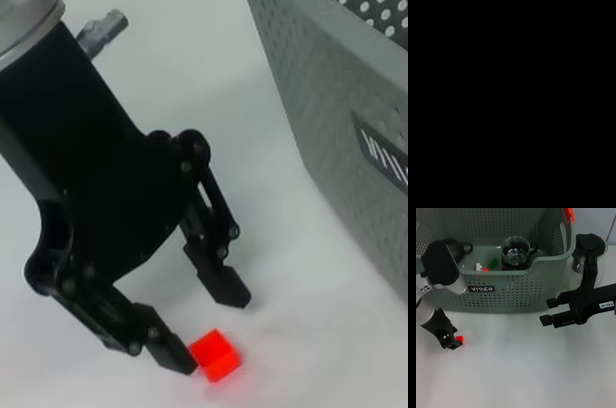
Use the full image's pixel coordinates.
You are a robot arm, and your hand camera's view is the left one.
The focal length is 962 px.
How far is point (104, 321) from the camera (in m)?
0.356
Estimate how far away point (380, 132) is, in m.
0.313
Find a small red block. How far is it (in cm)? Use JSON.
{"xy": [214, 356], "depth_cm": 40.0}
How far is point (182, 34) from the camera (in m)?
0.642
